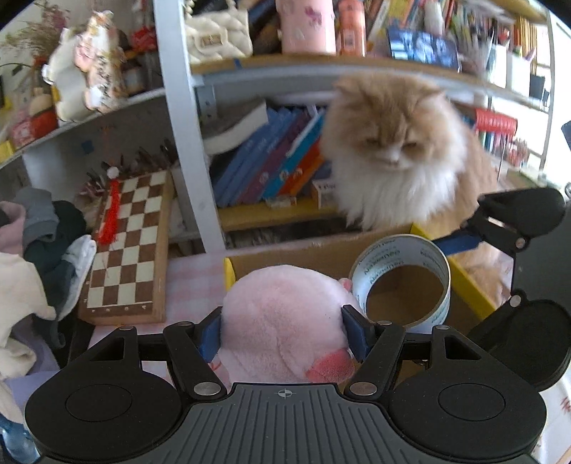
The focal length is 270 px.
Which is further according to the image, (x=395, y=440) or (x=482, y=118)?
(x=482, y=118)

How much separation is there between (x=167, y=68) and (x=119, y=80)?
0.12 meters

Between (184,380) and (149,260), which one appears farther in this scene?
(149,260)

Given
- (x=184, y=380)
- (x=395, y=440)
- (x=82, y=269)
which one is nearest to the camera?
(x=395, y=440)

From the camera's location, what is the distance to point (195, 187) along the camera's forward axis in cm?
40.9

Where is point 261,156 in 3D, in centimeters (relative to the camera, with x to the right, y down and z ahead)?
(-4.8, -17.0, 48.6)

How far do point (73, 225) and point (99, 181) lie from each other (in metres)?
0.20

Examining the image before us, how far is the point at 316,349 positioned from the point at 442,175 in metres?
0.28

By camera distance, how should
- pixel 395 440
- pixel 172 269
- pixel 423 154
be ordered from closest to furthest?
pixel 395 440, pixel 423 154, pixel 172 269

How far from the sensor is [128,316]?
0.31 m

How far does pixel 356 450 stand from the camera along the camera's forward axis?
3.9cm

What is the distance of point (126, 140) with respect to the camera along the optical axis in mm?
577

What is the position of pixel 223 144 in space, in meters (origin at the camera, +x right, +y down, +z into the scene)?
(-0.106, -0.171, 0.417)

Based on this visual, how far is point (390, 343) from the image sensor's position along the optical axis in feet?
0.27

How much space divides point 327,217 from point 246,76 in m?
0.31

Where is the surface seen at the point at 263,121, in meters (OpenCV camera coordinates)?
(-0.039, -0.209, 0.409)

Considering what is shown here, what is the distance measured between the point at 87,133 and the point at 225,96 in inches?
16.32

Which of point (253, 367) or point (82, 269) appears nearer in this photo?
point (253, 367)

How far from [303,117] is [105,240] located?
1.341 feet

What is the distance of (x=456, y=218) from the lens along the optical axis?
300 mm

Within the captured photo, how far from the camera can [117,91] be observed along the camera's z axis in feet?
1.04

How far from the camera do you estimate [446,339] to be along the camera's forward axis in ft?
0.26

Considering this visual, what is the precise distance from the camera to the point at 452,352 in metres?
0.08
